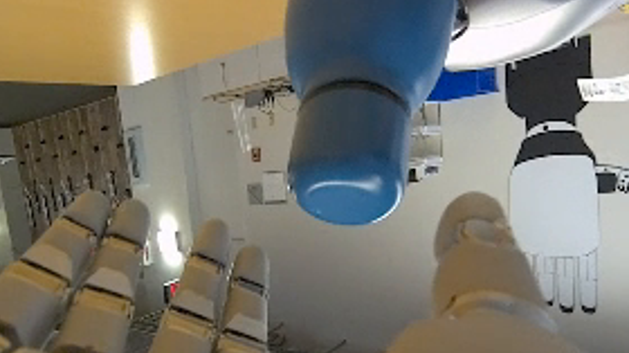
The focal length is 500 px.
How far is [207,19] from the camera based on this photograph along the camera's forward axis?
5.015ft

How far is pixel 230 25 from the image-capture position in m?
1.653

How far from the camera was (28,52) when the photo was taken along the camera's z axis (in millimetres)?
1551

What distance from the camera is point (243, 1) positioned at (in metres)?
1.405

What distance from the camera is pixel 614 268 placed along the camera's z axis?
4466 millimetres

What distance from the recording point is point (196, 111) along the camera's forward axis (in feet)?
17.208
